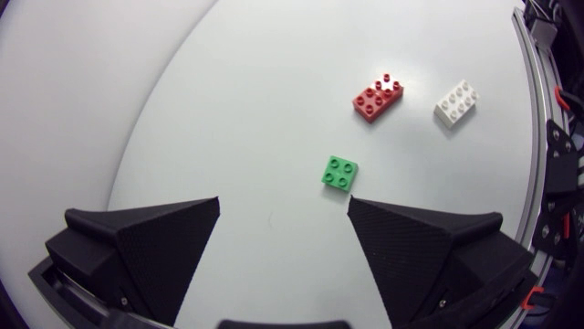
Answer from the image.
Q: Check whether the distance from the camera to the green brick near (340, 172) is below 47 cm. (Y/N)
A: Y
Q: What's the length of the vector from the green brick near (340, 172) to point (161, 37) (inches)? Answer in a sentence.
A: Point (161, 37) lies at a distance from the green brick near (340, 172) of about 25.9 in.
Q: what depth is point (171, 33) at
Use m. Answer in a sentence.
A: The camera sees point (171, 33) at a depth of 0.532 m.
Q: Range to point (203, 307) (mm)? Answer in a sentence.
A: Looking through the camera, point (203, 307) is about 252 mm away.
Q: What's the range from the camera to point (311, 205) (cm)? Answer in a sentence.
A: From where the picture was taken, point (311, 205) is about 23.8 cm away.
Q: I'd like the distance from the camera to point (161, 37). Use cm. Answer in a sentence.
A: Measured from the camera, point (161, 37) is 51.1 cm away.
